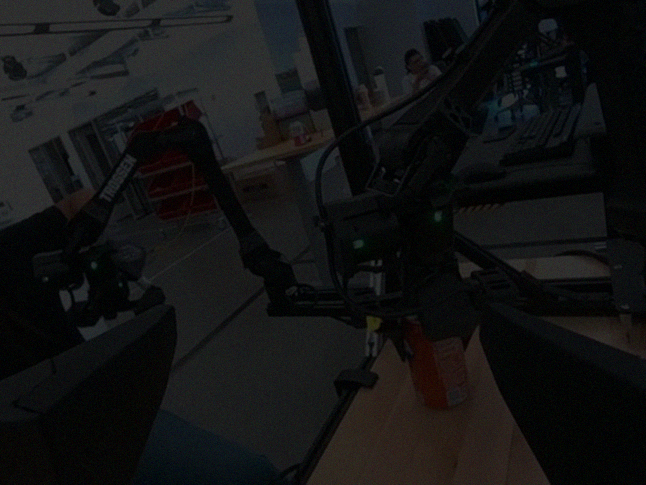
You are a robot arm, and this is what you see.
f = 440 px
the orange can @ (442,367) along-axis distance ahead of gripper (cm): 32.8
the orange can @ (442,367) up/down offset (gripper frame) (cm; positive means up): -25.5
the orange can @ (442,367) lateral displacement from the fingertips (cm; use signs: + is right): 16.4
